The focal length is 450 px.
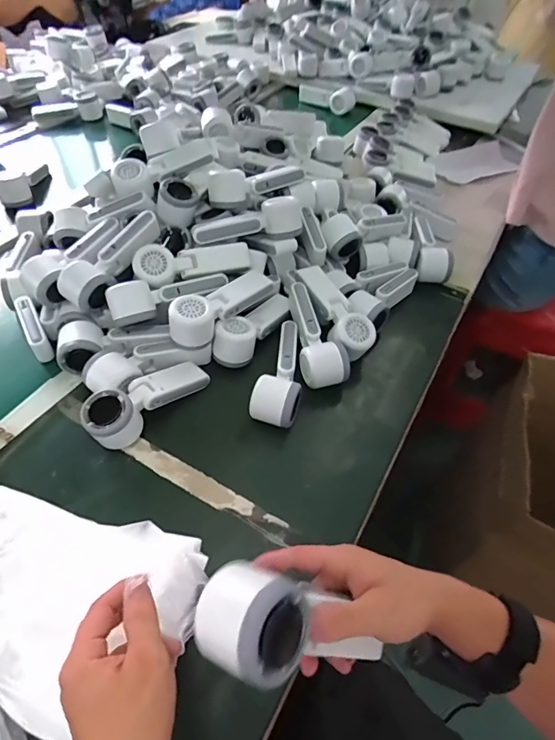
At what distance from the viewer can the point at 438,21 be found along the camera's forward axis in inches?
51.45

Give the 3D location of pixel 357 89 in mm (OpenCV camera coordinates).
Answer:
(220, -774, 1229)

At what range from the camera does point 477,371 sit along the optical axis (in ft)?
5.325

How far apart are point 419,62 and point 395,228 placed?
722 millimetres

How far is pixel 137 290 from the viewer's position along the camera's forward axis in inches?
24.04

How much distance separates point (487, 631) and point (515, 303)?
2.929ft

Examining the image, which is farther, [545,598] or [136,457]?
[545,598]

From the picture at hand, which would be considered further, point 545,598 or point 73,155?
point 73,155

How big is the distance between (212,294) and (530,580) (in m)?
0.678

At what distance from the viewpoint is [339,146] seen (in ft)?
3.055

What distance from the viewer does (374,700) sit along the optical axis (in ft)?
1.768

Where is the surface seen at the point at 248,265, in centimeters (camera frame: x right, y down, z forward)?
(-4.4, -15.6, 66.7)

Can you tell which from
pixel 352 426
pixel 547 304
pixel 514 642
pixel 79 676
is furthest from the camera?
pixel 547 304

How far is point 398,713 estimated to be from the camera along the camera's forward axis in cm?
53.1

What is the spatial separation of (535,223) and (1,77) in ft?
4.467

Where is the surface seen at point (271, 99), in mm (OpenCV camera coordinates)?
(-18, -838, 1381)

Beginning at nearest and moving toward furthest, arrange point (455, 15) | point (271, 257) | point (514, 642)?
point (514, 642), point (271, 257), point (455, 15)

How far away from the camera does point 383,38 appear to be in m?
1.316

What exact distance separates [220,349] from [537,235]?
74.6 cm

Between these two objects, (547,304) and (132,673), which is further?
(547,304)

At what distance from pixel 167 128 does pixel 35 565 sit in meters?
0.669

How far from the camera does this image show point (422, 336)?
67.8 cm

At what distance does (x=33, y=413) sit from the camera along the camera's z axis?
56.7 centimetres
